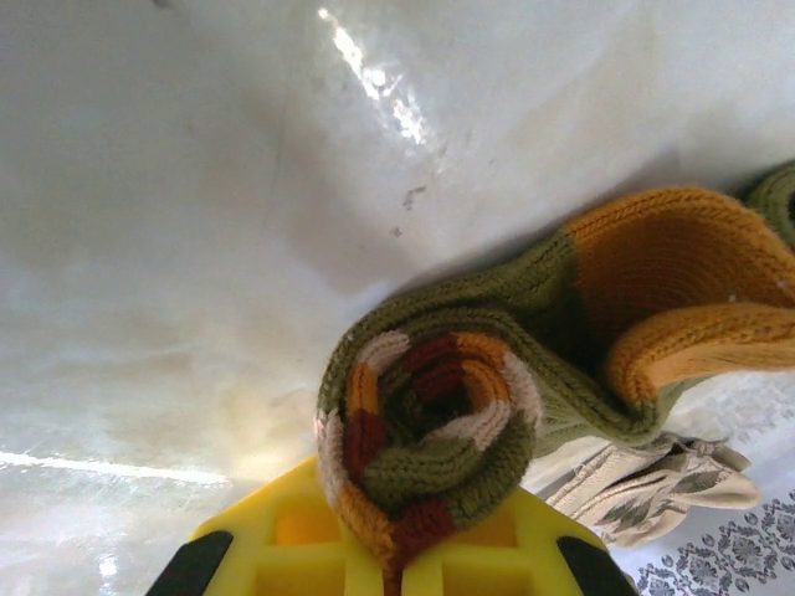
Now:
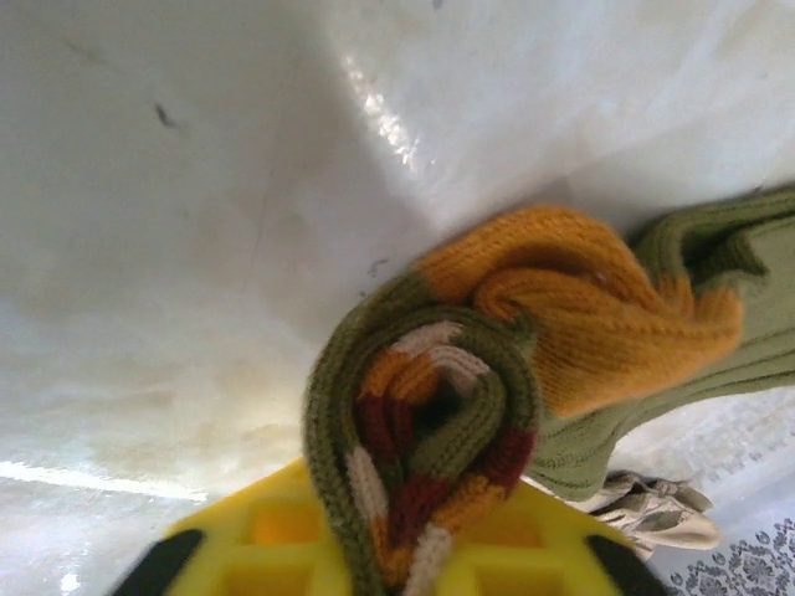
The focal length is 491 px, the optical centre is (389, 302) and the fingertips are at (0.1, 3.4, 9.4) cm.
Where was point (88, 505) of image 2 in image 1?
[111, 484]
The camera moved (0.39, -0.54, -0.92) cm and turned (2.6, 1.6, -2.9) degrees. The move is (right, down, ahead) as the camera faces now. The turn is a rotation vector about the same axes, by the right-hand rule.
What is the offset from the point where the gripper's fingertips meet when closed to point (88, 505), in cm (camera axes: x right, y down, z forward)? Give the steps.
Same point in image 1: (111, 484)
Lens distortion: small
With the camera's turn undone = (111, 484) rotated by (-2.6, -1.6, 2.9) degrees = (78, 498)
Parallax in x = 78 - 88 = -10 px
Pixels from centre = 78 - 389 = -311 px
Depth = (focal length * move right - pixels from centre * move ahead) / parallax = (491 * 0.39 - (-311) * (-0.92)) / (-10) = (191.49 - 286.12) / (-10) = -94.63 / (-10) = 9.5 cm
Right of the camera = (x - centre x) * depth / focal length = (88 - 389) * 9.5 / 491 = -5.8 cm
Down from the camera = (y - centre y) * depth / focal length = (505 - 302) * 9.5 / 491 = 3.9 cm
From the fingertips = (right, down, depth) - fingertips = (-5.8, 3.9, 9.5) - (0.1, 3.4, 9.4) = (-5.9, 0.5, 0.1) cm
Between the fingers? no
